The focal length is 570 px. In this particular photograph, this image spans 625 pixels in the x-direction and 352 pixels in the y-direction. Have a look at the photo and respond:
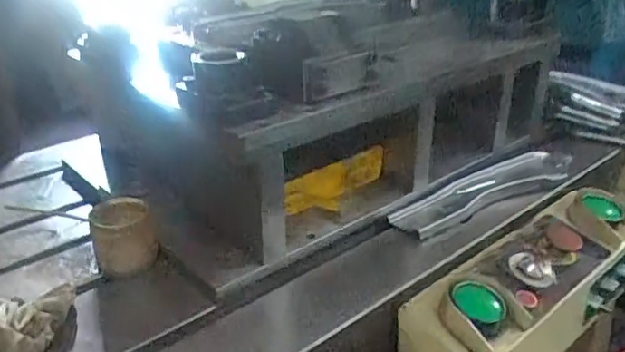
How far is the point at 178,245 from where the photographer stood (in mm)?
802

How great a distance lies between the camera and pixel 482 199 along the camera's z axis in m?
0.978

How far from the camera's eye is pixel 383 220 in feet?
2.978

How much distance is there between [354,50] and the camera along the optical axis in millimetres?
851

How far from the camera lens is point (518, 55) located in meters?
1.078

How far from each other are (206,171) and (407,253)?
1.330ft

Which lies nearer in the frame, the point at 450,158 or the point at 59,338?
the point at 59,338

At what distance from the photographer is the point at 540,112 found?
46.30 inches

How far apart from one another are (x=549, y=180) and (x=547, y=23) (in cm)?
34.3

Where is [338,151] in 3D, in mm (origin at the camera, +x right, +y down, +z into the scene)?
(40, -38, 871)

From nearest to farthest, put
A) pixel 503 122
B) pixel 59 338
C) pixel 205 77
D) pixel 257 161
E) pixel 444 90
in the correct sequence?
pixel 59 338 → pixel 205 77 → pixel 257 161 → pixel 444 90 → pixel 503 122

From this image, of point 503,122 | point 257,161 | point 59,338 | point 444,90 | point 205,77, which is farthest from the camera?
point 503,122

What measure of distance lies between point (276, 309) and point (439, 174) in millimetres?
414

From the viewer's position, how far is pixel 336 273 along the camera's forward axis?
824mm

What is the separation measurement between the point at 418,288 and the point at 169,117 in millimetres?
460

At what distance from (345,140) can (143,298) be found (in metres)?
0.380

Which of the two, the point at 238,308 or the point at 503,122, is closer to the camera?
the point at 238,308

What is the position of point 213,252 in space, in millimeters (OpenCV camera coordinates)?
(-143, 110, 816)

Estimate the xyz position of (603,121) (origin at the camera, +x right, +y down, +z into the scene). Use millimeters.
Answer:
(630, -119, 1222)

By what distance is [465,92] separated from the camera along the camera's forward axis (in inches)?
39.24

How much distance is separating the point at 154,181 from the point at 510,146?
0.722 metres

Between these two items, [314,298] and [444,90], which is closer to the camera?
[314,298]

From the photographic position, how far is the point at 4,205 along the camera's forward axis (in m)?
1.054
